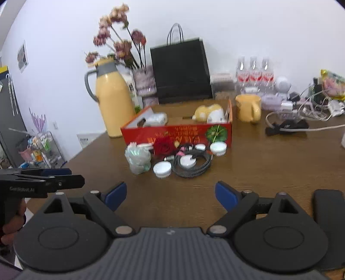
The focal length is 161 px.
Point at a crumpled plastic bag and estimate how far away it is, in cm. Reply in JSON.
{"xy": [138, 158], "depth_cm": 36.1}
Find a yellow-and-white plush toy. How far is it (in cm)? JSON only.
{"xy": [208, 111], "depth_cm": 52.7}
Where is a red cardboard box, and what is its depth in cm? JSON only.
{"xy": [179, 133], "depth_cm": 42.1}
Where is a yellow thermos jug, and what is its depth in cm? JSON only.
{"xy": [112, 101], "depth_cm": 55.3}
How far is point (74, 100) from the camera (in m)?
1.127
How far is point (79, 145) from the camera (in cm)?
139.3
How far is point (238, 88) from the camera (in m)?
0.642
